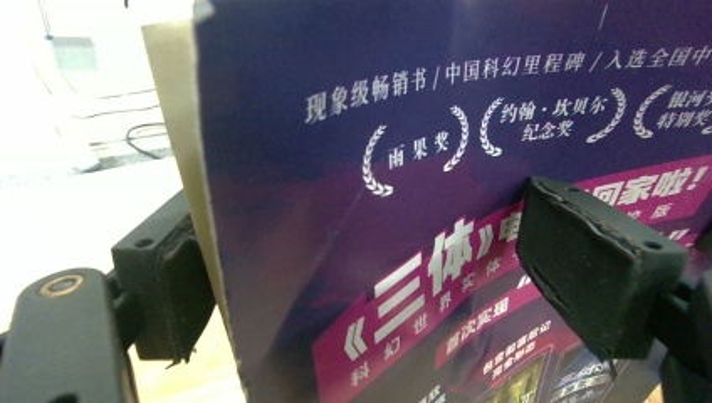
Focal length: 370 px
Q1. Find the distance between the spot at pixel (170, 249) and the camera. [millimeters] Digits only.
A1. 71

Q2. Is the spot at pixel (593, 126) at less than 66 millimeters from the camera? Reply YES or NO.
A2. NO

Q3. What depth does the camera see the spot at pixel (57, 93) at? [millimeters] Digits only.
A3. 1553

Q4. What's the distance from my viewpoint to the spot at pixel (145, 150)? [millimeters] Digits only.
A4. 1543

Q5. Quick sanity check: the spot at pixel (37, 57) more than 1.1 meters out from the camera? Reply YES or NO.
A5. YES

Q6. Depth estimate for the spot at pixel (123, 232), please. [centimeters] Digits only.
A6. 32

